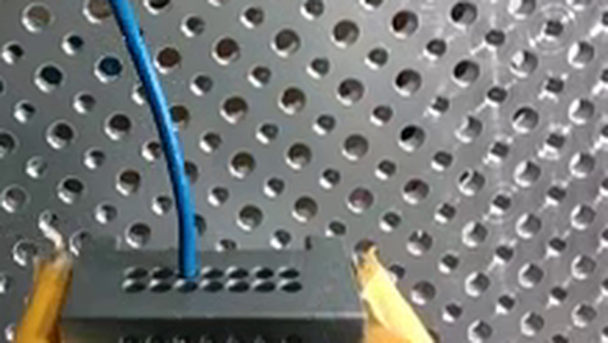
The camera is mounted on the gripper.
1. The black connector near x=213, y=285 nearer to the lens than the spot at x=489, y=157?
A. Yes
B. No
A. Yes
2. Give me the range from the camera to the table near x=508, y=93.
A. 20.3 centimeters
B. 30.4 centimeters
B. 30.4 centimeters
3. Given 50 centimeters, is the spot at x=302, y=218 nearer the camera than that?
A. Yes
B. No
A. Yes
4. How far off is the spot at x=20, y=227 from the black connector near x=213, y=285?
A. 142.4 centimeters
B. 71.2 centimeters
C. 17.8 centimeters
D. 35.6 centimeters
C. 17.8 centimeters
